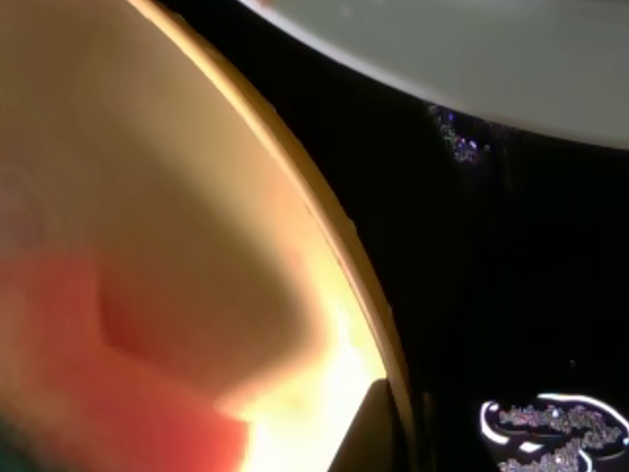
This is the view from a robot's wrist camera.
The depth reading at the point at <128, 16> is 4.4 inches.
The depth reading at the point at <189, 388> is 5.2 inches.
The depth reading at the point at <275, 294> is 4.6 inches.
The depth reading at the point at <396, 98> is 3.8 inches.
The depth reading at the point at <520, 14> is 3.2 inches.
